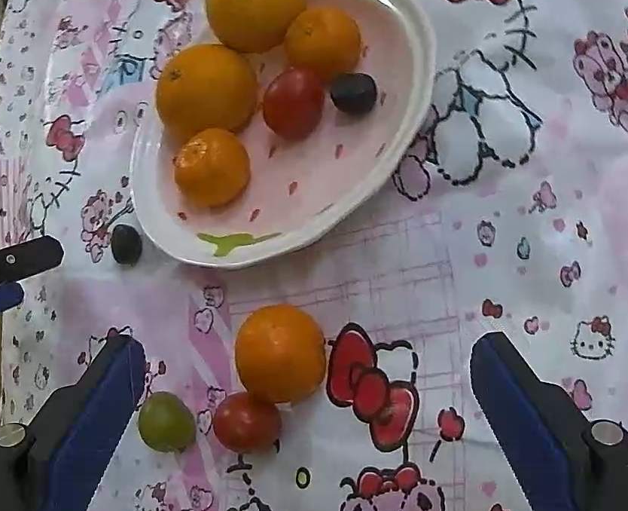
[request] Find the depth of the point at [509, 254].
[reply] 17.8 cm
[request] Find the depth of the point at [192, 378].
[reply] 24.2 cm
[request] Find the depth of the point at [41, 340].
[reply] 29.4 cm
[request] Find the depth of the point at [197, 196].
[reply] 24.7 cm
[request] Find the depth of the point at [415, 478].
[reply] 16.6 cm
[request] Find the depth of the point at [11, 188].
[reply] 42.7 cm
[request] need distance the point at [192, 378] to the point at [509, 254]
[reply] 17.2 cm
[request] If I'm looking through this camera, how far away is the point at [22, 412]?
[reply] 28.1 cm
